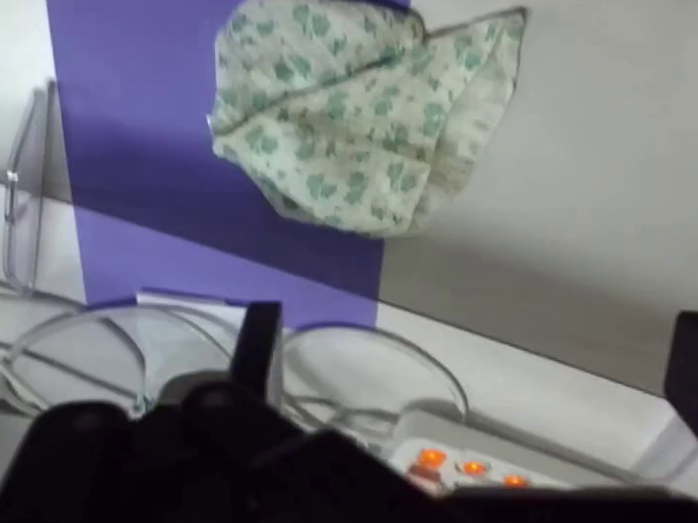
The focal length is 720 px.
Query: Which is more close to camera, the white power strip located at (468, 453) or the surface at (482, 504)?
Result: surface at (482, 504)
Query: Depth estimate for the green-patterned towel located at (360, 110), please. In millimeters, please. Digits only.
Result: 510
Query: From where this photo was taken, how far away is the surface at (552, 487) (millimeters)? Digits only.
Result: 667
Query: Need the closer of the surface at (104, 285) and the surface at (102, 454) to the camera.
Result: surface at (102, 454)
Query: What's the spatial distance between the purple sheet located at (134, 23) and the white power strip located at (468, 453) (millimeters)? Digits only.
Result: 453
Query: I'd like to know the distance between the surface at (672, 8) and the green-patterned towel located at (360, 110). In millimeters, please. Digits only.
Result: 223
Query: I need to know which is nearer the camera, the surface at (452, 334) or the surface at (672, 8).
Result: surface at (672, 8)
Query: distance from camera to the purple sheet located at (134, 23) (millimeters)? Digits only.
Result: 515
